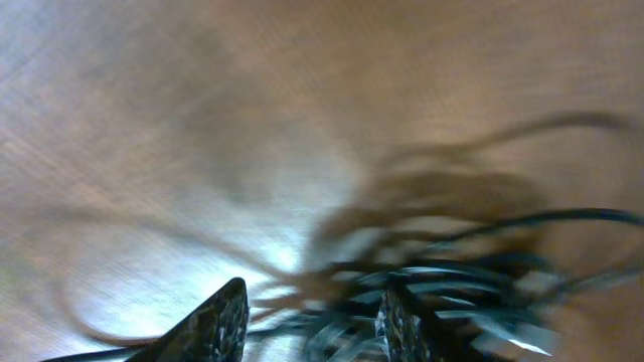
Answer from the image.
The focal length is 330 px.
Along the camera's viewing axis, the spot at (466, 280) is 13.1 centimetres out.
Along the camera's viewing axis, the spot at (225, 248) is 11.3 centimetres out.
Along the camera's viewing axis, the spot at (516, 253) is 12.8 centimetres out.
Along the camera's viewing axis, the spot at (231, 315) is 7.6 centimetres out.
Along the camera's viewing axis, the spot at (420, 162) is 10.4 centimetres out.
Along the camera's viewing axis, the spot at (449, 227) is 11.8 centimetres out.
